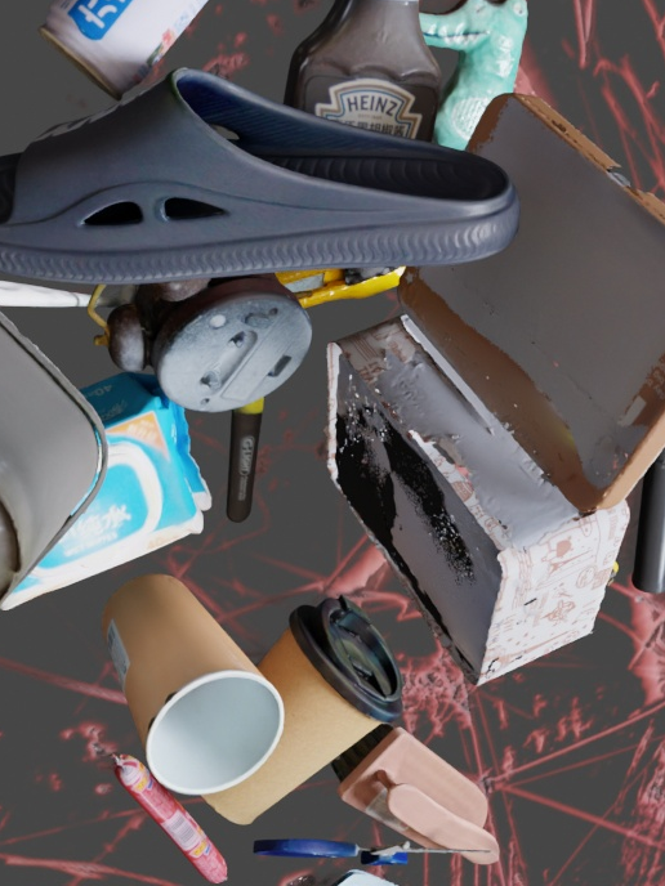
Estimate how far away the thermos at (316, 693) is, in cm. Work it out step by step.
Edges: (205, 802), (398, 667)
Physical size across the line of sight ≈ 15.0 cm
Size in pixels = √((398 - 205)² + (802 - 667)²) = 236 px
Focal length ≈ 1180 px
Depth = focal length × physical size / size in pixels = 1180 × 15.0 / 236 = 75.0 cm
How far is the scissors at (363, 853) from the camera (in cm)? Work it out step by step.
Edges: (253, 846), (468, 858)
Physical size across the line of sight ≈ 14.9 cm
Size in pixels = √((468 - 253)² + (858 - 846)²) = 215 px
Depth = focal length × physical size / size in pixels = 1180 × 14.9 / 215 = 81.8 cm
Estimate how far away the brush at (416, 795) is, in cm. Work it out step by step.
Edges: (332, 761), (499, 858)
Physical size across the line of sight ≈ 13.7 cm
Size in pixels = √((499 - 332)² + (858 - 761)²) = 193 px
Depth = focal length × physical size / size in pixels = 1180 × 13.7 / 193 = 83.8 cm
